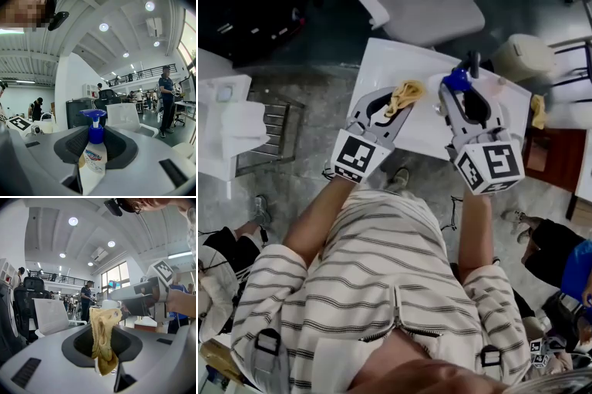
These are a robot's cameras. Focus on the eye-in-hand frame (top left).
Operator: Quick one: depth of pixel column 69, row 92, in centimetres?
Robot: 215.0 centimetres
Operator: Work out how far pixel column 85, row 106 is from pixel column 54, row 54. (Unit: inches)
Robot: 80.3 inches
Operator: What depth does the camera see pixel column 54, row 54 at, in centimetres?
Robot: 136.5 centimetres
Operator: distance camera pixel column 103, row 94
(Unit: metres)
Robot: 0.961 metres
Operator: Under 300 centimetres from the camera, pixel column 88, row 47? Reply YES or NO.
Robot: NO
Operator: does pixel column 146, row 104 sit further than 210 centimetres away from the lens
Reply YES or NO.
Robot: YES
